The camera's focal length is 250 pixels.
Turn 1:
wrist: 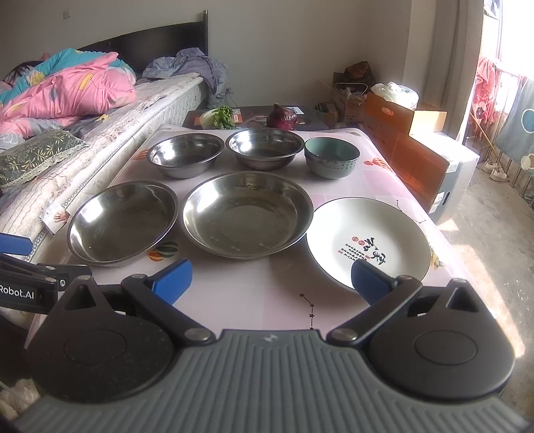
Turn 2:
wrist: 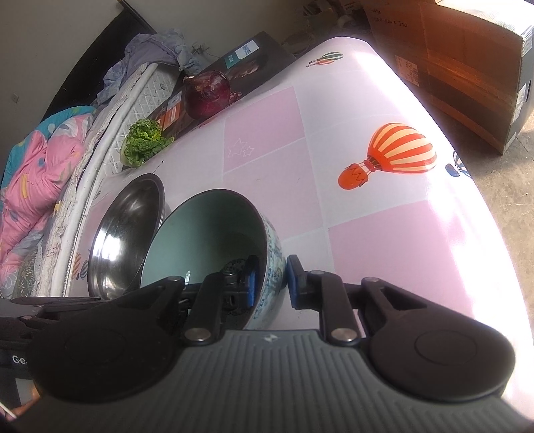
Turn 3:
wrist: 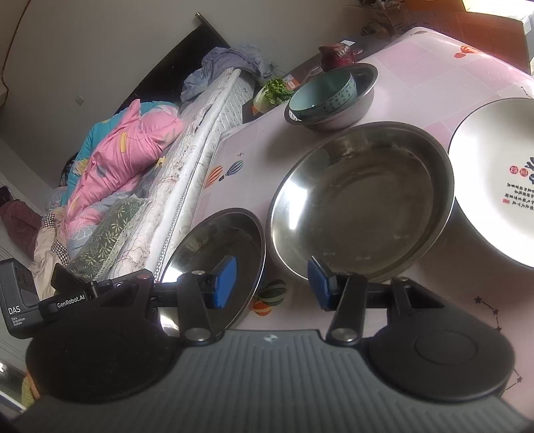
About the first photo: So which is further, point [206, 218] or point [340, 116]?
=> point [340, 116]
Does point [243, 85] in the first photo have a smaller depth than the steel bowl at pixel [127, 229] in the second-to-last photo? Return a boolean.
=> false
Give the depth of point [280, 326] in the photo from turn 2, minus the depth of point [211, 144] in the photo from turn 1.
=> -0.38 m
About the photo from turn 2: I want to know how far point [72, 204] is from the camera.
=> around 0.56 m
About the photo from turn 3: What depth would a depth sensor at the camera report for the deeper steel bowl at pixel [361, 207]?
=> around 0.25 m
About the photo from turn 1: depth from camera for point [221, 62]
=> around 1.62 m
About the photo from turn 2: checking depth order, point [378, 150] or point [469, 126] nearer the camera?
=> point [378, 150]
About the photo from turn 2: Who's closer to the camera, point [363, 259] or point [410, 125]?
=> point [363, 259]
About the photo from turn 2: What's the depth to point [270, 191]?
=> around 0.22 m
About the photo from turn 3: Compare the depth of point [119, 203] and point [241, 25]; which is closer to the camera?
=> point [119, 203]
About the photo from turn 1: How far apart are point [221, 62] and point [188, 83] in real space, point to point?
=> around 0.51 m
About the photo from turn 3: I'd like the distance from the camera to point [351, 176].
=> around 0.28 m
